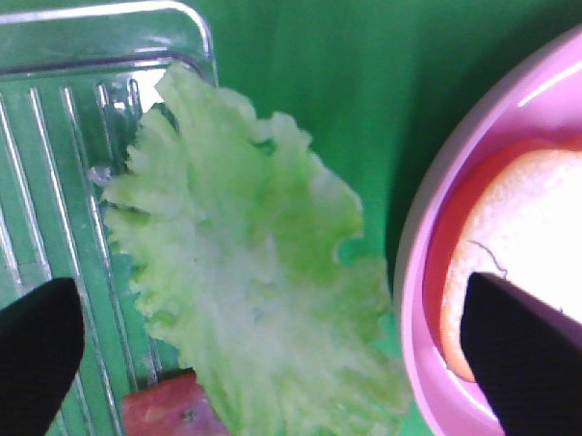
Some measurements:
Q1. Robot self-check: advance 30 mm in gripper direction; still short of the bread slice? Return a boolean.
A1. true

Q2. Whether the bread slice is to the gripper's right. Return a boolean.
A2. true

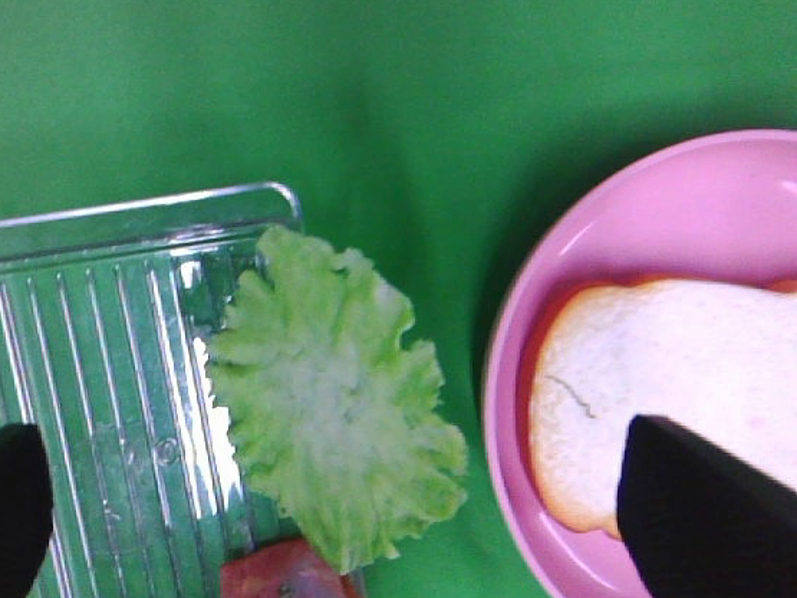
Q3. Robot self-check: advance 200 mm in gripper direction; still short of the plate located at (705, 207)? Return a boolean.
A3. false

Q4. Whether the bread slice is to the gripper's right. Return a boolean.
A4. true

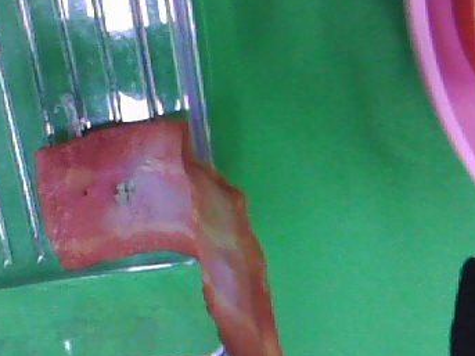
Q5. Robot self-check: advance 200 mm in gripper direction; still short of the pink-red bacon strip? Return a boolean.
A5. false

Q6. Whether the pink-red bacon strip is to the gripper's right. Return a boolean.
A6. false

